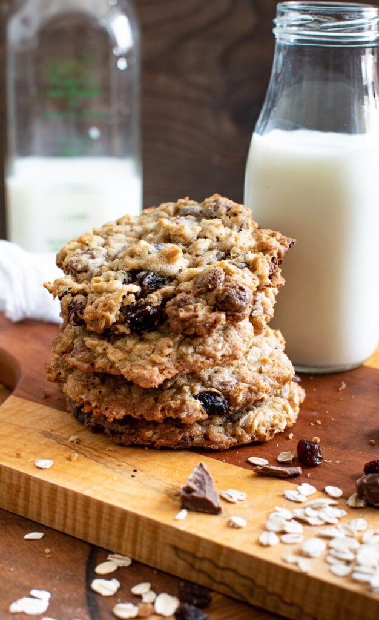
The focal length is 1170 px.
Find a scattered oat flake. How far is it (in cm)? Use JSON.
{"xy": [29, 605], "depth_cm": 35.1}
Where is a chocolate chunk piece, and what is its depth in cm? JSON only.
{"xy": [200, 492], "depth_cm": 37.3}
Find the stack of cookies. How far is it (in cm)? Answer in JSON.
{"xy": [175, 328], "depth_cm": 39.5}
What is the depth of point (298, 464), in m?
0.406
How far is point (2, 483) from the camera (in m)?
0.393
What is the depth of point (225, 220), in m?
0.441
